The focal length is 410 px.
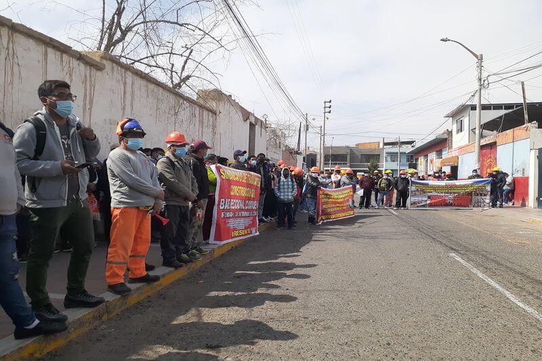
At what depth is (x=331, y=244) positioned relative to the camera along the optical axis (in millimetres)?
8797

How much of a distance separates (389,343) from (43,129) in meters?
3.42

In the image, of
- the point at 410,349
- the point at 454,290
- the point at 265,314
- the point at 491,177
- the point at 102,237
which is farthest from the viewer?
the point at 491,177

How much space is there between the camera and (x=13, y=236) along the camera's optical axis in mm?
2998

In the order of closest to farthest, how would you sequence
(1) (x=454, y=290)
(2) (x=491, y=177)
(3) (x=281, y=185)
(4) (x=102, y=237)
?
1. (1) (x=454, y=290)
2. (4) (x=102, y=237)
3. (3) (x=281, y=185)
4. (2) (x=491, y=177)

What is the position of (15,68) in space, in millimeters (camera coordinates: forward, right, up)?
(6047, -3728, 1644)

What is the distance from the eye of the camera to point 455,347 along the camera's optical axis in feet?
11.4

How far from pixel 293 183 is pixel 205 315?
702 cm

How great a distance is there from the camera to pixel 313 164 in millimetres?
27609

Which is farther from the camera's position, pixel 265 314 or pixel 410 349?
pixel 265 314

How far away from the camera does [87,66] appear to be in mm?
7711

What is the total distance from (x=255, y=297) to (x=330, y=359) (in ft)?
5.85

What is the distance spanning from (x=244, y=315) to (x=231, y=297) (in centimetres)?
65

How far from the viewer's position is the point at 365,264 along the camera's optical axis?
6.77m

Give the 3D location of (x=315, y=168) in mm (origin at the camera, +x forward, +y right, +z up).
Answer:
(12406, 1331, 345)

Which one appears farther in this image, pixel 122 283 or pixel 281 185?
pixel 281 185

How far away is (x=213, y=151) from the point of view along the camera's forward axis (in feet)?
48.7

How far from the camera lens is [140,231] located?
4801mm

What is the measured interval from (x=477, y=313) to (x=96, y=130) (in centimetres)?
701

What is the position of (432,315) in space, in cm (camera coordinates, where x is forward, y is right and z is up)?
(427, 167, -139)

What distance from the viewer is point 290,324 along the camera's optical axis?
4.02 meters

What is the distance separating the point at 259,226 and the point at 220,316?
6.29 metres

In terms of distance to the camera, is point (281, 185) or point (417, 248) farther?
point (281, 185)
